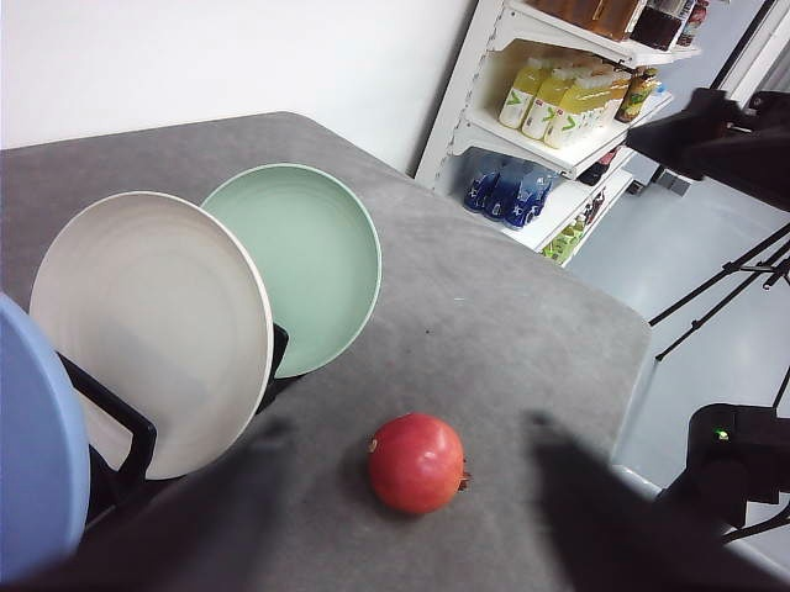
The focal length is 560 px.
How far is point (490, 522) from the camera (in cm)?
50.2
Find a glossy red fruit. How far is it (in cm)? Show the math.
Position in the image: (415, 459)
Edge pixels: (400, 416), (432, 510)
Size in pixels = √((432 - 400)² + (510 - 416)²) = 99 px
Actual size ≈ 7.8 cm
Depth = focal length × actual size / size in pixels = 560 × 7.8 / 99 = 44.1 cm
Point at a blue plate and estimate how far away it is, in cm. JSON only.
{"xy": [45, 465], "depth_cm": 28.5}
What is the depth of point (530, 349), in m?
0.740
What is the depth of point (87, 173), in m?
0.722
